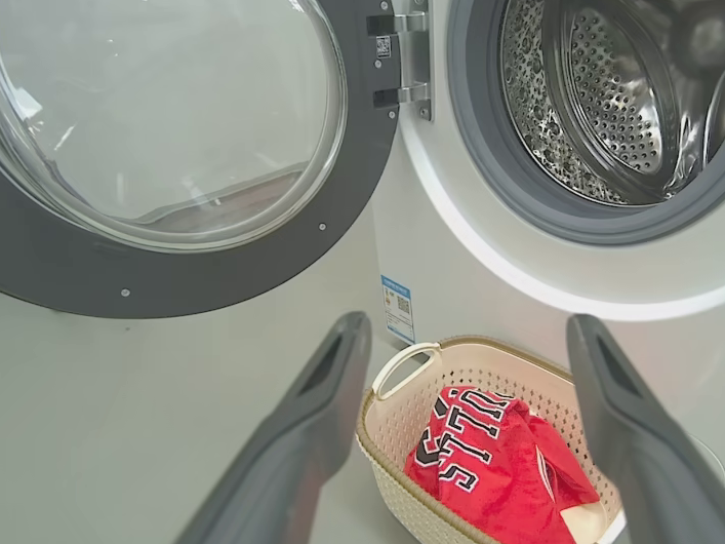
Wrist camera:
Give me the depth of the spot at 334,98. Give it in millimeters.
531 millimeters

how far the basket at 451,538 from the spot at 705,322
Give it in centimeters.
32.0 centimeters

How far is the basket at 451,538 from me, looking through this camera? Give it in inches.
18.1 inches

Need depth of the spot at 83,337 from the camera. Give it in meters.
1.005 meters

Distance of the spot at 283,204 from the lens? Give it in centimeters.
54.6 centimeters

